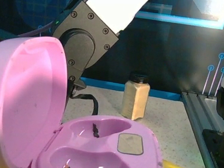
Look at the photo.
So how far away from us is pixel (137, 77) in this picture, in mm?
497 mm
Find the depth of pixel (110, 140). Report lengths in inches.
3.1 in
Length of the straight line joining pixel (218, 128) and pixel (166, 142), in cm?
15.9 cm
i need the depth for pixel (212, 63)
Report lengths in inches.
27.1 in
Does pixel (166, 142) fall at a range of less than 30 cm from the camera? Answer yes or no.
no
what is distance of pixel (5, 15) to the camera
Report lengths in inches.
27.8 in
